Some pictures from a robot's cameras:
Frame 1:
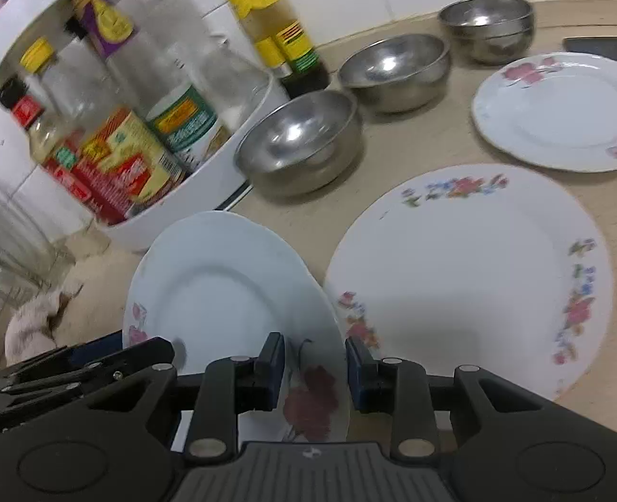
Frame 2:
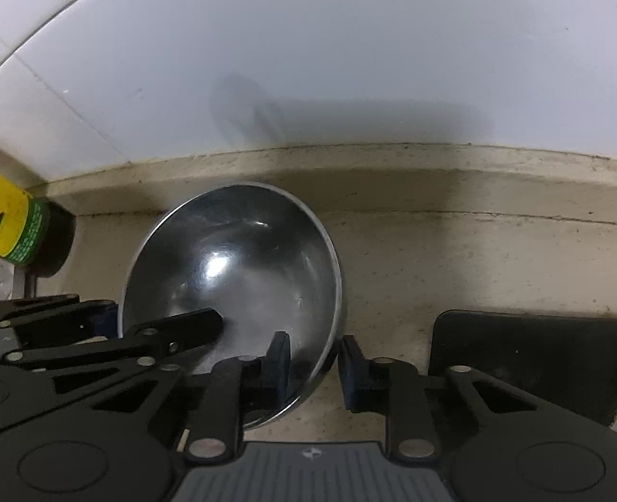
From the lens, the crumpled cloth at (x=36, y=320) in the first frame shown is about 0.389m away.
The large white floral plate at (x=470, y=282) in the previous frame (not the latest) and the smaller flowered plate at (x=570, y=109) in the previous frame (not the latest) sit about 0.183m from each other.
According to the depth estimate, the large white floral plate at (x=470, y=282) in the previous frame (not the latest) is 0.184m from the camera.
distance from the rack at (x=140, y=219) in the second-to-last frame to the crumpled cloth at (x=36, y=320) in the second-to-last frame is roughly 0.259m
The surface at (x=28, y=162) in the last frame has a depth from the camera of 0.241m.
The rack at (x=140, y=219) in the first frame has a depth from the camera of 0.330m.
